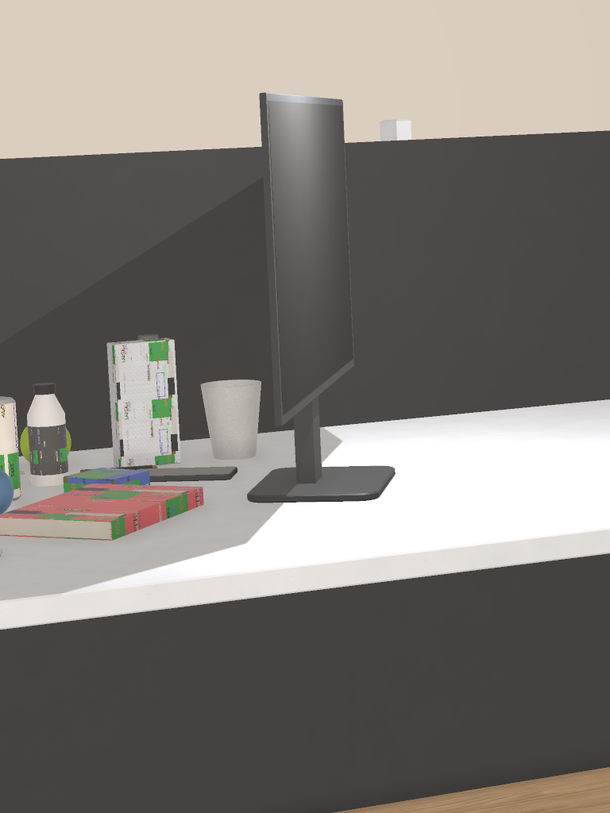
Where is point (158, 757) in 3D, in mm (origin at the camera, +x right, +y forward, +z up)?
(-241, 3387, -576)

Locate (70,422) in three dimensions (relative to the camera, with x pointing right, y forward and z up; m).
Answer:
(-0.373, 3.277, -0.026)

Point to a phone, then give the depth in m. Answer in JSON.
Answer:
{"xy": [191, 474], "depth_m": 2.802}

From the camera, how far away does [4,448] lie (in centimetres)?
268.3

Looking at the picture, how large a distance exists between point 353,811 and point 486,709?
29.4 cm

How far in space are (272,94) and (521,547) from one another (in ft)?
1.935

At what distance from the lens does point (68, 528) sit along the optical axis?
2.421m

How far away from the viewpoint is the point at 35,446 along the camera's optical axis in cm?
280.7

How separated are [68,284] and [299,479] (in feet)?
2.438

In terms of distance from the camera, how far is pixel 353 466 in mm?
2796

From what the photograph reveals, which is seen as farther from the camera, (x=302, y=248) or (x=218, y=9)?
(x=218, y=9)

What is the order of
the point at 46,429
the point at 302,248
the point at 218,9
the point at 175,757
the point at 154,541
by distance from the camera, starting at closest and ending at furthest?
the point at 154,541 < the point at 302,248 < the point at 46,429 < the point at 175,757 < the point at 218,9

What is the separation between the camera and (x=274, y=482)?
2695 millimetres

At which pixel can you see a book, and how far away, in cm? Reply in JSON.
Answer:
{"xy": [100, 511], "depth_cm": 246.1}

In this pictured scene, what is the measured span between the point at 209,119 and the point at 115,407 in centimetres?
271.5

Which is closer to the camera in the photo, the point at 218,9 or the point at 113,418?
the point at 113,418

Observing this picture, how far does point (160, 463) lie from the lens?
294.9cm

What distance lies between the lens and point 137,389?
115.14 inches

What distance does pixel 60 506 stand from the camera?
251.2cm
